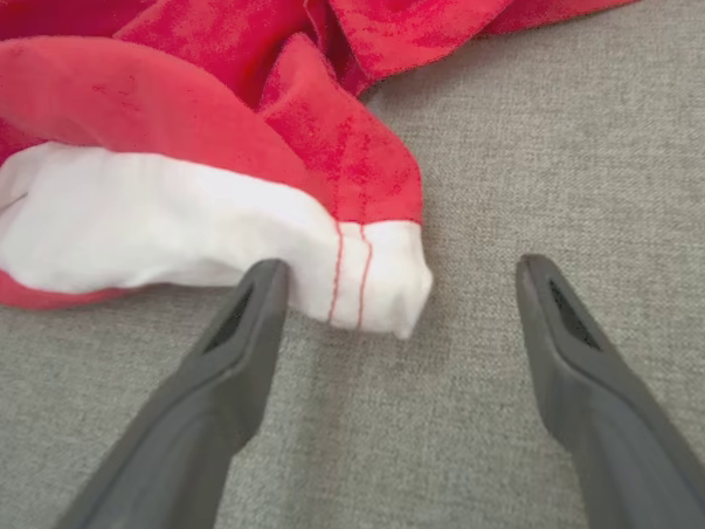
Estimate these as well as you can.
Query: The point at 366,344 to the point at 478,67, how far?
A. 4.7 centimeters B. 19.1 centimeters C. 9.5 centimeters D. 2.4 centimeters
Result: C
Query: Of the point at 504,15 and the point at 289,218, which one is farther from the camera?
A. the point at 504,15 B. the point at 289,218
Result: A
Query: Which one is more in the foreground, the point at 91,345 or the point at 241,406?
A. the point at 91,345 B. the point at 241,406
Result: B
Query: Along the viewing direction, how far away is the point at 143,375?
A. 14.0 centimeters B. 23.6 centimeters
Result: A
